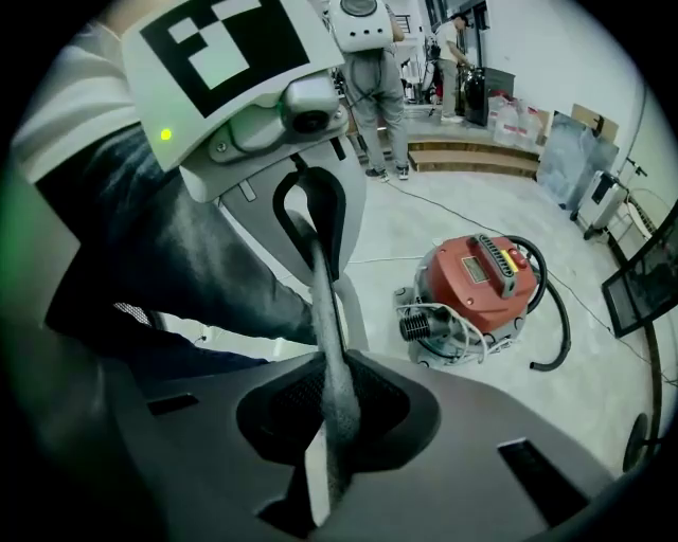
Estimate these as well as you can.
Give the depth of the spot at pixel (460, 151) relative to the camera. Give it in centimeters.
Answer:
Approximately 125.1 centimeters.
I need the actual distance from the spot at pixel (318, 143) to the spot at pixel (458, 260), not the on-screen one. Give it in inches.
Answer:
Best guess: 13.6 inches.
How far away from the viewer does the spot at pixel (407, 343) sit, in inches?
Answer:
25.5 inches.
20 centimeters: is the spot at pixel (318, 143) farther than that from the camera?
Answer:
No
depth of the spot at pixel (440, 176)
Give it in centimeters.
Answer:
It's 123.0 centimeters away.
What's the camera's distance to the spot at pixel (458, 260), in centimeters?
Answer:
Its depth is about 29.8 centimeters.
